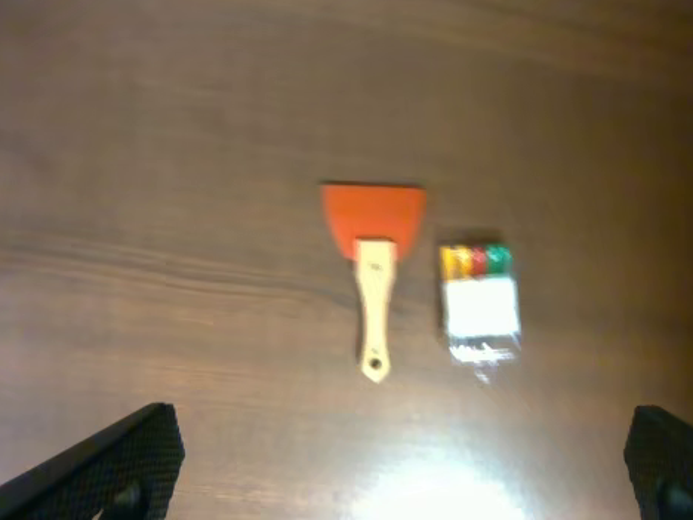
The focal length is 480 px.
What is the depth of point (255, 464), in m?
0.43
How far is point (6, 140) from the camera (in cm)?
40.7
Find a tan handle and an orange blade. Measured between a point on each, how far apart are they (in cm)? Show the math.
Tan handle: at (375, 251), depth ≈ 44.4 cm
Orange blade: at (375, 211), depth ≈ 45.6 cm
Gap in the image plane ≈ 3.8 cm
Depth gap = 45.6 − 44.4 = 1.2 cm
Distance = √(gap in the image plane² + depth gap²) = √(3.8² + 1.2²) = 4.0 cm
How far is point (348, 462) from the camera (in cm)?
44.7
